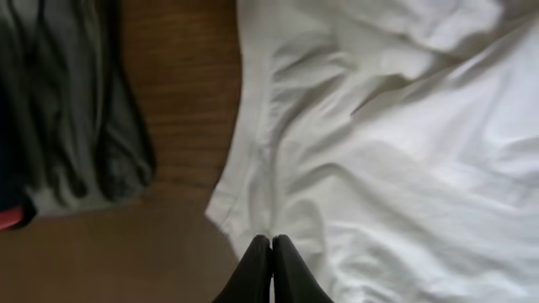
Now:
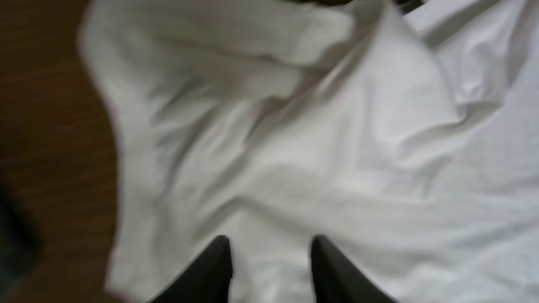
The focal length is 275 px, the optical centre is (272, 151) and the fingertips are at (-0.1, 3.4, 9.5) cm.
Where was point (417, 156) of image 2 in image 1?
[521, 163]
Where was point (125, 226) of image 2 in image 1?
[229, 166]
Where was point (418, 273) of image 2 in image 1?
[487, 278]
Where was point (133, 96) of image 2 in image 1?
[262, 51]
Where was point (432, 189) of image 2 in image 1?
[529, 200]
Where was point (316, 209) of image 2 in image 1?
[403, 191]
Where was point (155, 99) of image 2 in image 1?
[282, 58]
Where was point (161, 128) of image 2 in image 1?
[281, 85]
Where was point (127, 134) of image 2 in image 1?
[250, 84]
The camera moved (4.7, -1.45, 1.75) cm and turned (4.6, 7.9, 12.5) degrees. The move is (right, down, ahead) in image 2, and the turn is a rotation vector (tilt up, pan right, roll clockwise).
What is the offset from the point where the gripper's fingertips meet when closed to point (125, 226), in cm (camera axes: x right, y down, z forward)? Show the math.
Same point in image 1: (229, 166)
Lens distortion: small
Corrected for the turn = (229, 166) rotated by (-4.6, -7.9, -12.5) degrees = (196, 203)
Parallax in x = 196 - 125 = 71 px
Pixels from centre = 196 - 272 = -76 px
Depth = (focal length × move right - pixels from centre × move ahead) / parallax = (275 × 4.7 - (-76) × 1.75) / 71 = (1292.5 - (-133)) / 71 = 1425.5 / 71 = 20.1 cm
Right of the camera = (x - centre x) × depth / focal length = (125 - 272) × 20.1 / 275 = -10.7 cm
Down from the camera = (y - centre y) × depth / focal length = (226 - 151) × 20.1 / 275 = 5.5 cm
Offset = (right, down, depth) - fingertips = (-10.7, 5.5, 20.1) - (-0.1, 3.4, 9.5) = (-10.6, 2.1, 10.6) cm
Between the fingers? no
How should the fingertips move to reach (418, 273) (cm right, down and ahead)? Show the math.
Same point in image 1: (487, 278)
Lens distortion: small
Corrected for the turn = (487, 278) rotated by (-4.6, -7.9, -12.5) degrees = (460, 248)
Parallax in x = 460 - 418 = 42 px
Pixels from centre = 460 - 272 = 188 px
Depth = (focal length × move right - pixels from centre × move ahead) / parallax = (275 × 4.7 - 188 × 1.75) / 42 = (1292.5 - 329) / 42 = 963.5 / 42 = 22.9 cm
Right of the camera ≈ 12.4 cm
Down from the camera ≈ 10.3 cm
Offset = (right, down, depth) - fingertips = (12.4, 10.3, 22.9) - (-0.1, 3.4, 9.5) = (12.5, 6.9, 13.4) cm
Between the fingers? no
